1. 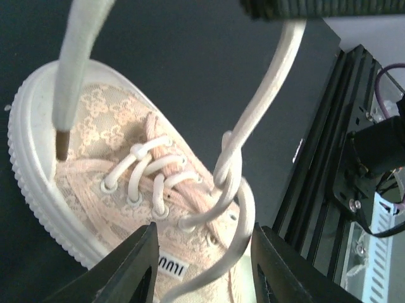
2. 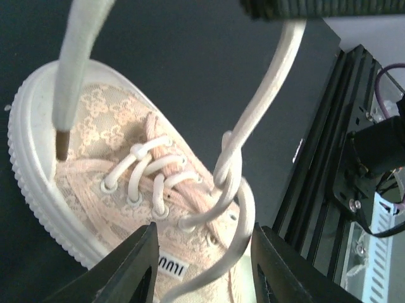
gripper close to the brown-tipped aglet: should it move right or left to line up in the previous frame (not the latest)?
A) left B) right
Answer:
A)
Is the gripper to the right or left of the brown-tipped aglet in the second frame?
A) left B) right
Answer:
B)
